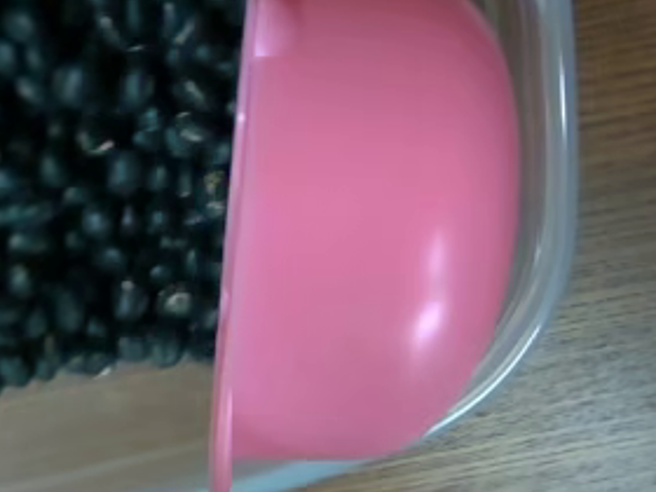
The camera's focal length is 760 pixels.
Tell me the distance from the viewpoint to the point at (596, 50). 20.9 cm.
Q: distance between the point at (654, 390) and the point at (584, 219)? 6.4 cm.
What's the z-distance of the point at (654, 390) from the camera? 24.7 cm.
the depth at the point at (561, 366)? 23.6 cm.
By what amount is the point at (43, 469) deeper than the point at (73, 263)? 5.8 cm.
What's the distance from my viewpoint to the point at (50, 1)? 13.5 cm.
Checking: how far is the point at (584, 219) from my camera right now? 22.3 cm.
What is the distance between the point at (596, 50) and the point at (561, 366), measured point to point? 9.0 cm.
